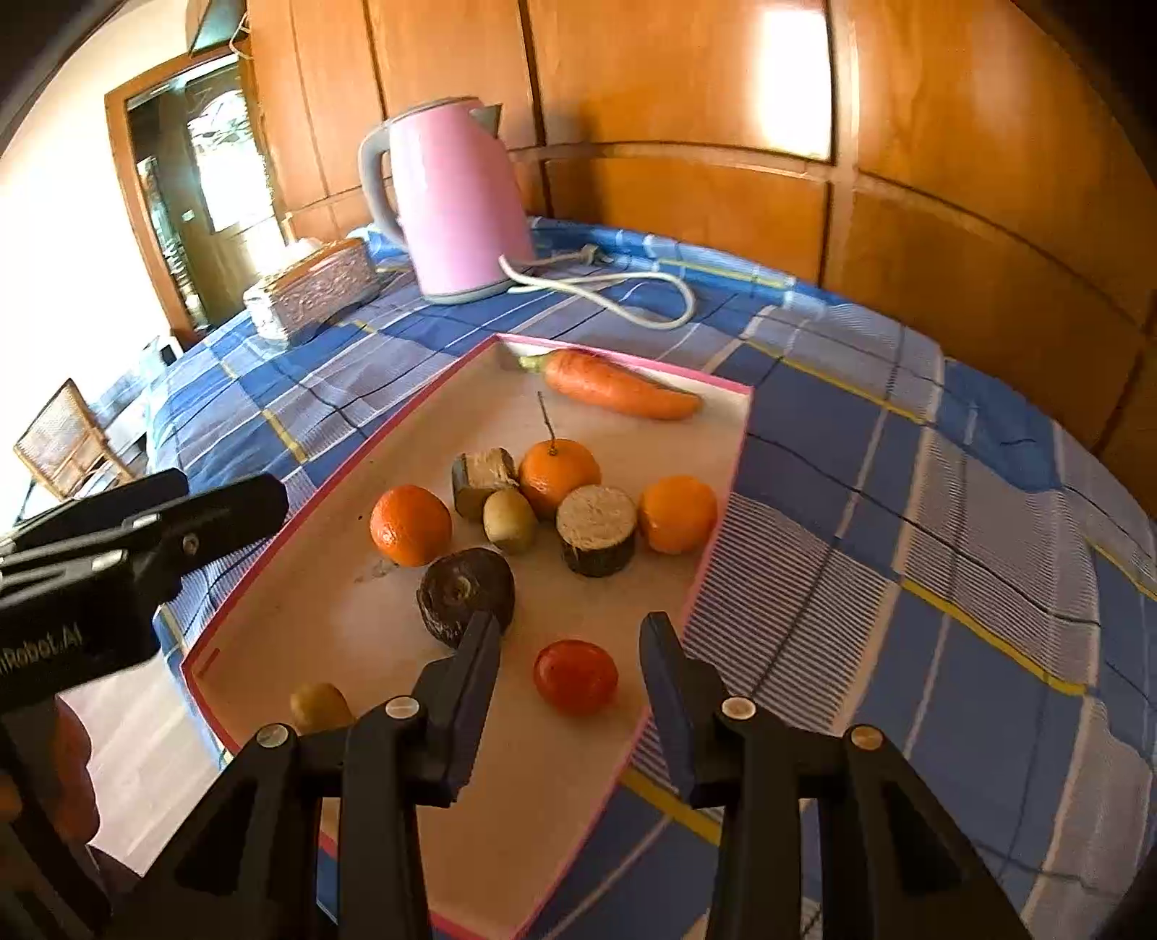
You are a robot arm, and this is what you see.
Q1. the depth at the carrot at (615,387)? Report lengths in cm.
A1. 27 centimeters

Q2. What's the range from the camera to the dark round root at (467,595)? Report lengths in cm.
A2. 17 centimeters

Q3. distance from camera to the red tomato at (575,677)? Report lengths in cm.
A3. 15 centimeters

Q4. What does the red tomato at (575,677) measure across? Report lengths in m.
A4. 0.03 meters

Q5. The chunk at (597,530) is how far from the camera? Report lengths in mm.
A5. 189 millimeters

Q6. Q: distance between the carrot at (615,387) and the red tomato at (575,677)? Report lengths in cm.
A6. 18 centimeters

